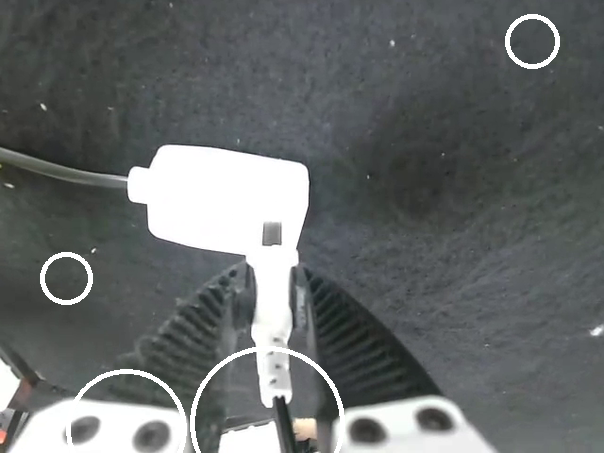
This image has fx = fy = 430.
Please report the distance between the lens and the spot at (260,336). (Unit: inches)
4.8in.
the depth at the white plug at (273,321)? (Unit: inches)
4.8in.
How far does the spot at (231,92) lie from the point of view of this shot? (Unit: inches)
4.9in.
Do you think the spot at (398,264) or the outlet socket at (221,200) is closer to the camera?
The outlet socket at (221,200).
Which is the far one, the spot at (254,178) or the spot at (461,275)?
The spot at (461,275).
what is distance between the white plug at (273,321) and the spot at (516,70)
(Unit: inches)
3.8in.
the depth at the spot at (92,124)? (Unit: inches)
5.3in.
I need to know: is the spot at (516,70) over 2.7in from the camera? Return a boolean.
True
